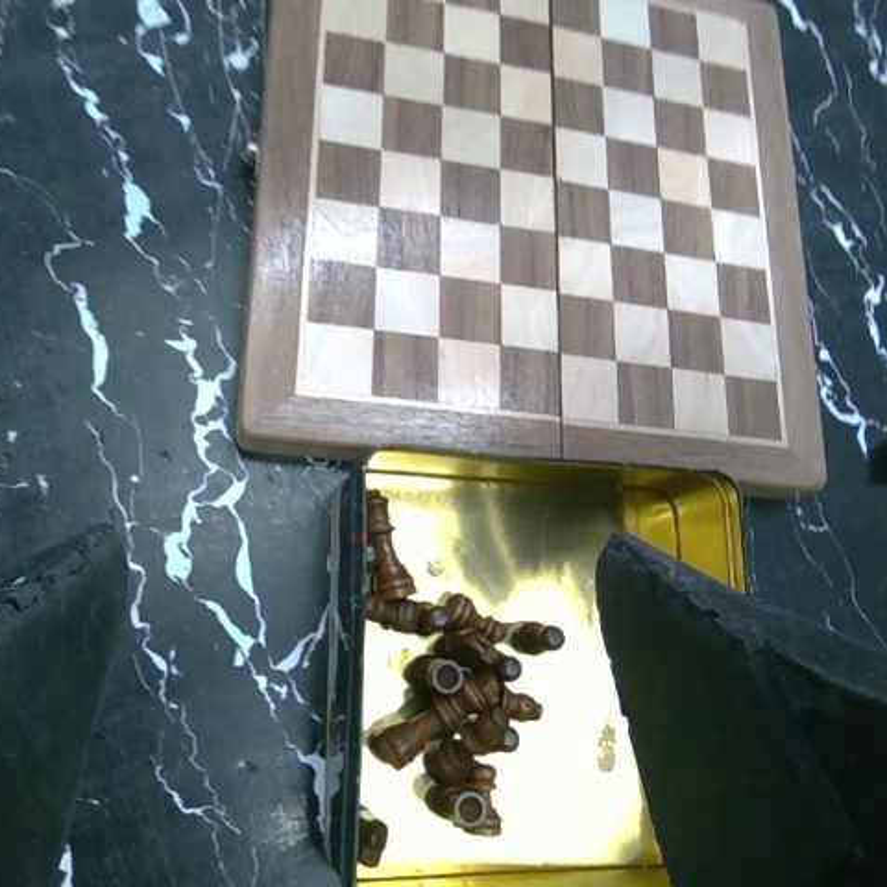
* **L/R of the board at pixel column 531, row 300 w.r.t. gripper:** Right
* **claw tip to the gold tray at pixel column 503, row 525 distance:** 23 cm
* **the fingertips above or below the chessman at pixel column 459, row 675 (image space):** Above
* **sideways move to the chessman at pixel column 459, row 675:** Right: 4 cm
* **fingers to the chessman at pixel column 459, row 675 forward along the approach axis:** 5 cm
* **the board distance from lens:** 37 cm
